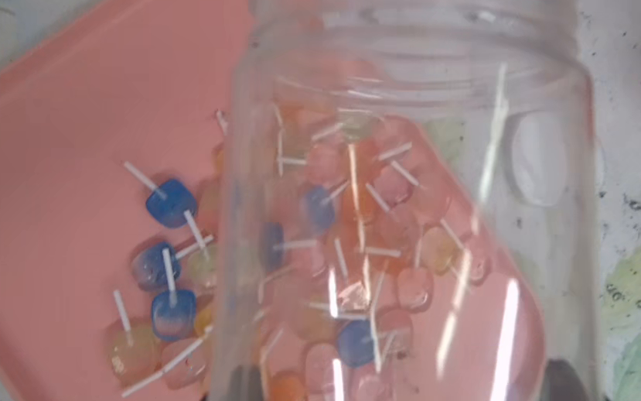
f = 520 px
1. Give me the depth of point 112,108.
0.302 meters.
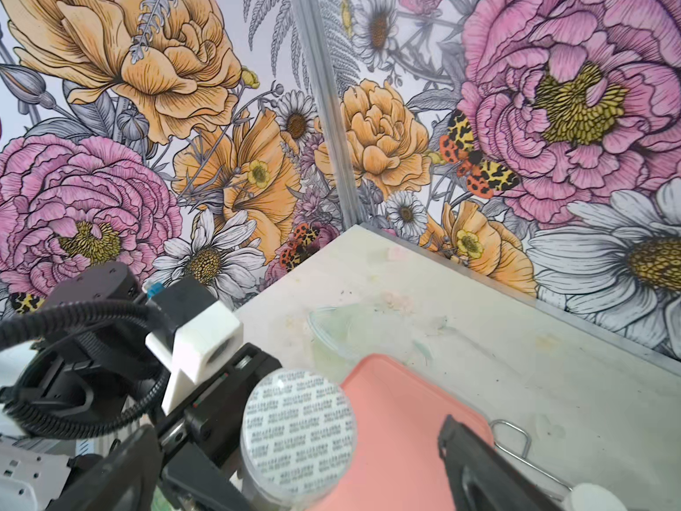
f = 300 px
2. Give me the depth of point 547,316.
0.563 meters.
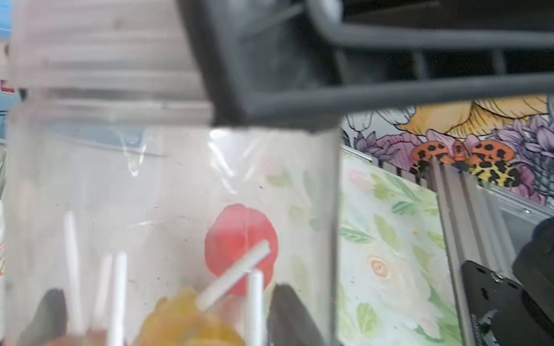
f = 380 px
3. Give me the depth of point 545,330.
0.462 meters.
